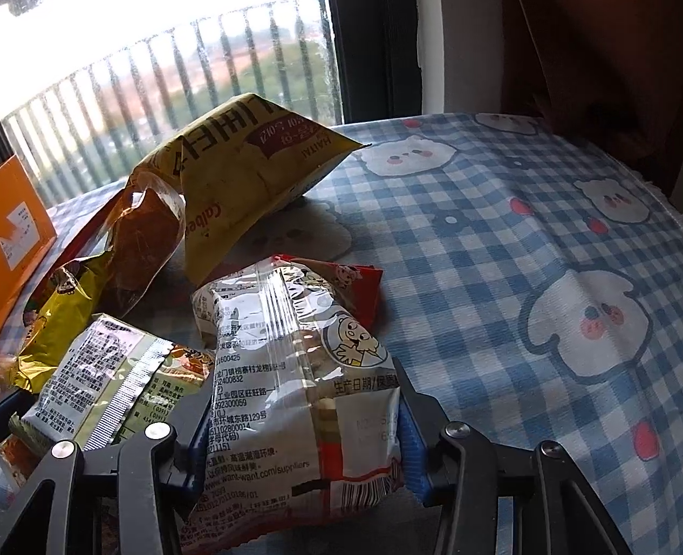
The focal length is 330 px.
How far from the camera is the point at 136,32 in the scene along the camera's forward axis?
118.4cm

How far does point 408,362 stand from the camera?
151 millimetres

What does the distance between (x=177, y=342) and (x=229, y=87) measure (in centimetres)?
187.9

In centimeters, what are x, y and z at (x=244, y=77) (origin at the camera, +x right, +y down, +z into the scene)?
(-51.7, -113.2, 156.4)

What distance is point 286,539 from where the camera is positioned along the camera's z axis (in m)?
0.096

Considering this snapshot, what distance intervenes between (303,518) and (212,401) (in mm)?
43

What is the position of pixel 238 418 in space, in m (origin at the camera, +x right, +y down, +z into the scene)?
(-0.027, 0.037, 0.079)

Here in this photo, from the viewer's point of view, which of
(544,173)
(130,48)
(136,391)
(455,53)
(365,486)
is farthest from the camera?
(130,48)

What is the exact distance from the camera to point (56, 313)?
12.5 centimetres

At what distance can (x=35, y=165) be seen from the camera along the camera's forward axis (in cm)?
147.4

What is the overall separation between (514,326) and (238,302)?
139mm

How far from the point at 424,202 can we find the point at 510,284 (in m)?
0.095

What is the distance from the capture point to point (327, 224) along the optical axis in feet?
0.761

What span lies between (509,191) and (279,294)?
0.213 meters

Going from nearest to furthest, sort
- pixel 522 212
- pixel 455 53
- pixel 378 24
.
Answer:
pixel 522 212, pixel 455 53, pixel 378 24

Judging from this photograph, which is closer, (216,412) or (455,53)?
(216,412)

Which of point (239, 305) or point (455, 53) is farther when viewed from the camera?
point (455, 53)

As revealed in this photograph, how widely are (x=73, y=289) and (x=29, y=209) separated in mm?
208

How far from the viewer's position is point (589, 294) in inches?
6.36

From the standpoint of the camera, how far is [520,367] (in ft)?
0.465

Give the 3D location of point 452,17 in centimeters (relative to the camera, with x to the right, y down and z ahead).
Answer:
(15.5, -33.5, 31.6)

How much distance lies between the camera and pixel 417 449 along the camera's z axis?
0.075 meters

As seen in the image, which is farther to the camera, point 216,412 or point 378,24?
point 378,24
